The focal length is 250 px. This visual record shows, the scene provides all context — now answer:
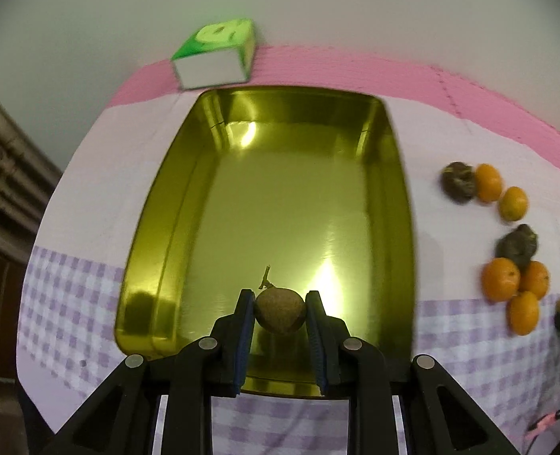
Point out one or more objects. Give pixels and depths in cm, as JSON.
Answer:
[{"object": "gold tin", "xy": [158, 265], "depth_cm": 16.0}, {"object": "longan", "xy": [279, 309], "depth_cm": 10.9}]

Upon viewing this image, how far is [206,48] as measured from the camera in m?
0.235

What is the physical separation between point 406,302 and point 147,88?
43.6cm

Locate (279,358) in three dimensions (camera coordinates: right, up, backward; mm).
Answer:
(0, -89, -149)

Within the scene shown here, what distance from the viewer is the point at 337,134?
23.1cm

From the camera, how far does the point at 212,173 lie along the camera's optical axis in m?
0.217

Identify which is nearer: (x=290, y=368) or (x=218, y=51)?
(x=290, y=368)

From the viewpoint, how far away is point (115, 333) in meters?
0.113

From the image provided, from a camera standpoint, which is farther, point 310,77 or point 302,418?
point 310,77

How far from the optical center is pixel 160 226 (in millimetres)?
161

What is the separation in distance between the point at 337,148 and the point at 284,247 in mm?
113

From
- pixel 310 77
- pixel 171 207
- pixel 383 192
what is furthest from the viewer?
pixel 310 77

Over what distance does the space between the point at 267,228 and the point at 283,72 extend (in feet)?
0.794

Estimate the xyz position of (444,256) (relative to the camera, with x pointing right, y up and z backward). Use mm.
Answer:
(139, -24, -173)

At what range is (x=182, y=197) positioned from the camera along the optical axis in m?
0.188

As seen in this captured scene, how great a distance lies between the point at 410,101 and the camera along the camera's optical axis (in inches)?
10.16

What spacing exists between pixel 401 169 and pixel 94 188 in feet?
1.022

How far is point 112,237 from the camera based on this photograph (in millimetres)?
195
